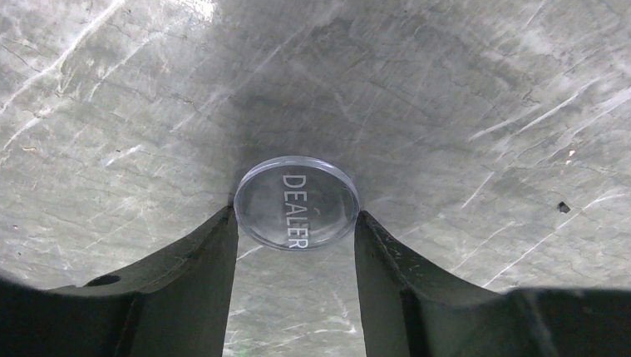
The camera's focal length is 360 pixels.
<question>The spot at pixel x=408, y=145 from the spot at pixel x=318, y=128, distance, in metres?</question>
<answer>About 0.033 m.</answer>
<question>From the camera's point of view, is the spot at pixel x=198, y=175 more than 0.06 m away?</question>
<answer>yes</answer>
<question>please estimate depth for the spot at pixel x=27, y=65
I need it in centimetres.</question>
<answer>Roughly 11.1 cm from the viewpoint.</answer>
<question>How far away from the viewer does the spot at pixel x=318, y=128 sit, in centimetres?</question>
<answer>Around 12.5 cm.</answer>
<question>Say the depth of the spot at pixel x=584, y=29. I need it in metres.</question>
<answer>I'd say 0.103 m.</answer>
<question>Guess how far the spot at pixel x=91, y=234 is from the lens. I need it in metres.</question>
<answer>I'd estimate 0.161 m.</answer>
